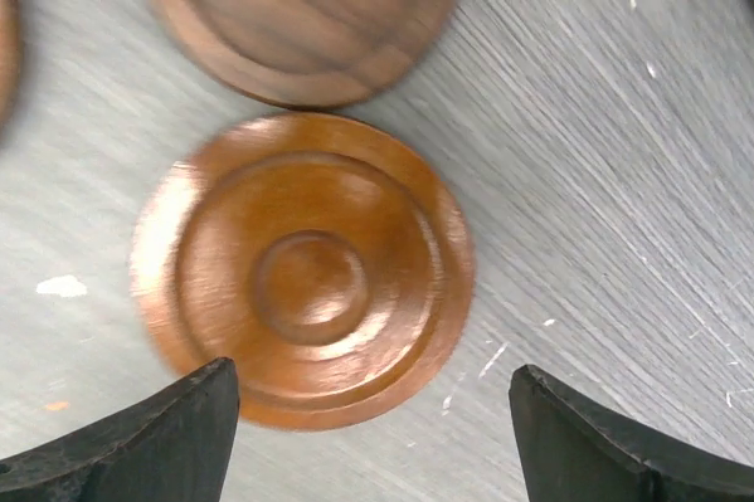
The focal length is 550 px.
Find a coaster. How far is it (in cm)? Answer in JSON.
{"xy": [302, 261], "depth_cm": 17.9}
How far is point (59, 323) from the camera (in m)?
0.183
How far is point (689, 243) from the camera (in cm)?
20.2
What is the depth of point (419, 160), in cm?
16.7
